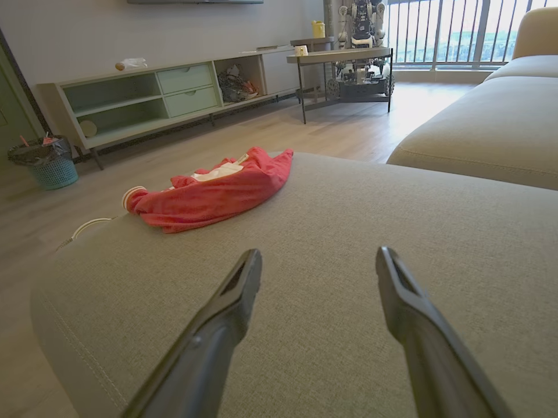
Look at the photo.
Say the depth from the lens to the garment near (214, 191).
37.1 cm
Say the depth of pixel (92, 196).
160.9 cm
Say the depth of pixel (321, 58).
209.0 cm
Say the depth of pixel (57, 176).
173.3 cm
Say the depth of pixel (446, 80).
337.1 cm
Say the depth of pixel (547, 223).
25.8 cm
